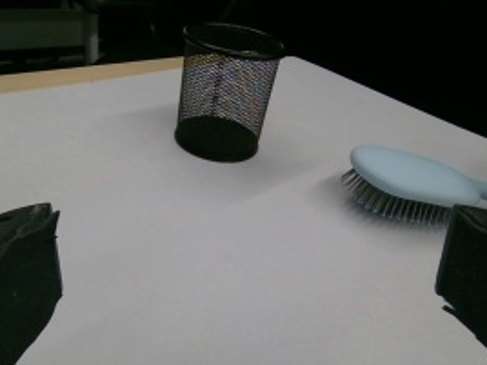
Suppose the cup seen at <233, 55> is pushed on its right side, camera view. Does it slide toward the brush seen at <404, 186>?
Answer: No
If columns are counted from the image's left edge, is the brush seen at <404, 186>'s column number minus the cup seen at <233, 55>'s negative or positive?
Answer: Positive
